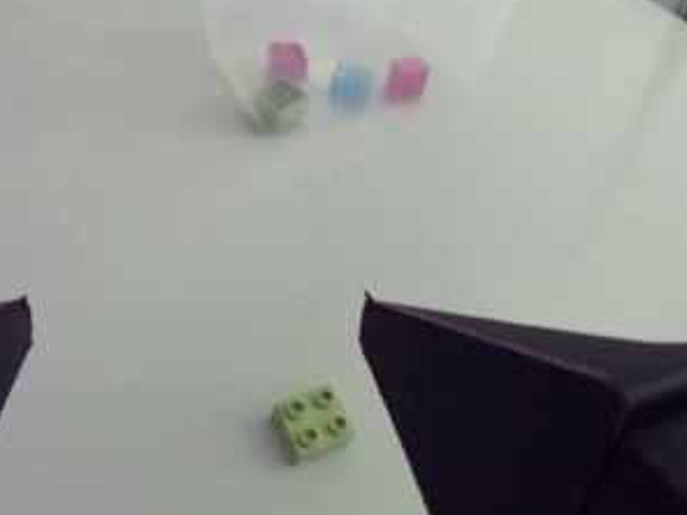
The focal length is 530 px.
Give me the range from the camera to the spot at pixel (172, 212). 13.4 in, roughly.
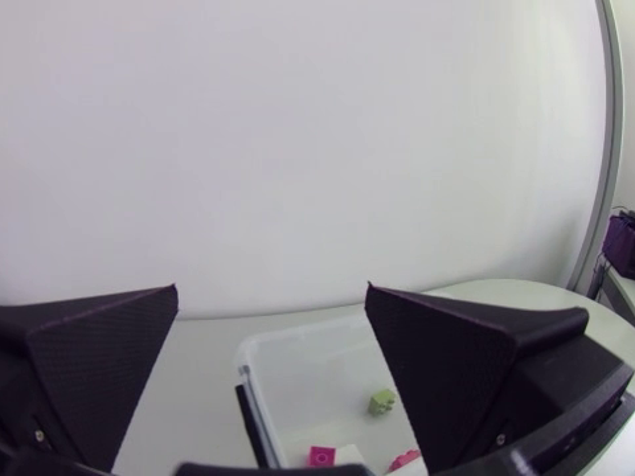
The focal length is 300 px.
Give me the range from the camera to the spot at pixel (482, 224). 28.4 in, roughly.
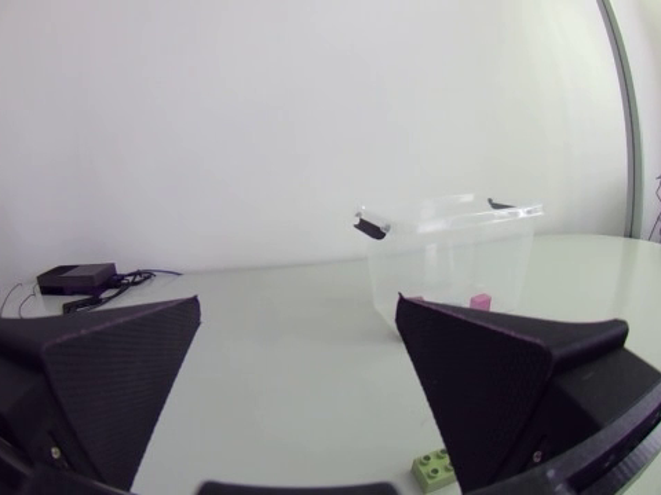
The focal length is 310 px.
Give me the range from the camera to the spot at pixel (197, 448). 9.6 in, roughly.
